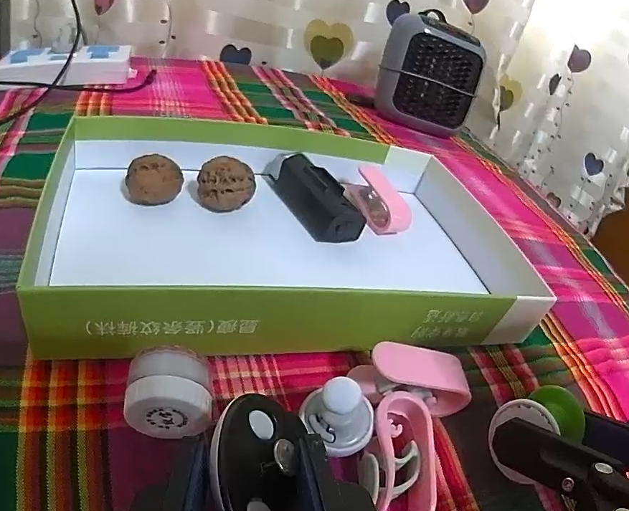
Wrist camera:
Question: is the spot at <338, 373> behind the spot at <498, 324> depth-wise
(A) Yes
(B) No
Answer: B

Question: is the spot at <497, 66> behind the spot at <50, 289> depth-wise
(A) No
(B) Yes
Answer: B

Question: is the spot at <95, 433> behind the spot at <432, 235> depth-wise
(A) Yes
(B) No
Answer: B

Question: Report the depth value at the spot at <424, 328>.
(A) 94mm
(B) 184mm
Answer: B

